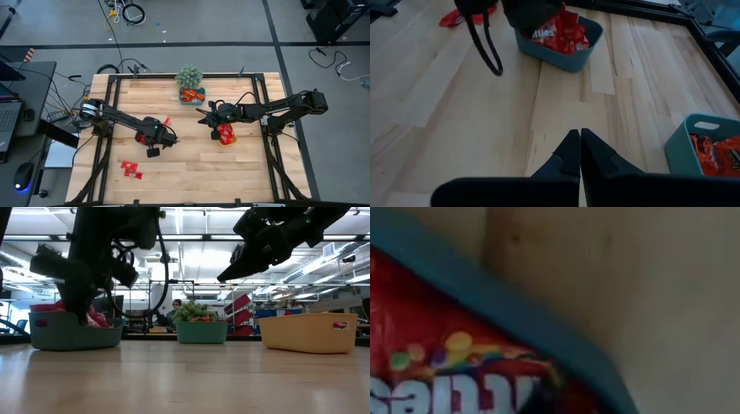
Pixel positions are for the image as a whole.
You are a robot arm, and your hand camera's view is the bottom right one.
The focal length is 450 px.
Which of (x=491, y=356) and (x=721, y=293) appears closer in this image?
(x=491, y=356)

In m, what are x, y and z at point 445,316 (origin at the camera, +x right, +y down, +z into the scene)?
(-0.025, 0.001, 0.099)

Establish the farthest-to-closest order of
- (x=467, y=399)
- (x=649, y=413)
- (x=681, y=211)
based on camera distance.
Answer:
(x=649, y=413)
(x=681, y=211)
(x=467, y=399)

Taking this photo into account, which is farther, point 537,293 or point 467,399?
point 537,293

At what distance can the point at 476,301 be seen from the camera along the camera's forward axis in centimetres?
10.2

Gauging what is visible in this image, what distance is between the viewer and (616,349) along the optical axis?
0.14 meters

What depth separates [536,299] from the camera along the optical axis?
139 millimetres

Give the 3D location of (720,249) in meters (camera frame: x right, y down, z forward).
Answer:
(0.044, -0.016, 0.132)

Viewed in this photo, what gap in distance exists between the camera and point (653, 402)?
0.15 m

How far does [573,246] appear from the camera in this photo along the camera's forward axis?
132 mm

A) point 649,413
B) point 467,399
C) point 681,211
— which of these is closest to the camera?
point 467,399

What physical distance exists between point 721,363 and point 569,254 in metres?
0.06

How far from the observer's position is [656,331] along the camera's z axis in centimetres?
14.2

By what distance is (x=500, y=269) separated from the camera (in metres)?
0.14

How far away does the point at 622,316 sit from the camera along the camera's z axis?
5.52 inches

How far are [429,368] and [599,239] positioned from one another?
0.06 meters

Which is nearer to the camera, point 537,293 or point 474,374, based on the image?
point 474,374

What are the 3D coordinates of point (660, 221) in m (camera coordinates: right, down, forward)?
(0.028, -0.024, 0.129)

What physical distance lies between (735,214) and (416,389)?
94 millimetres

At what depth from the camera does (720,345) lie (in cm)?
14.3

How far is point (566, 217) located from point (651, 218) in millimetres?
22

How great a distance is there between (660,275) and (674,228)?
1.3 centimetres

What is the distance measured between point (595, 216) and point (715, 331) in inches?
1.97
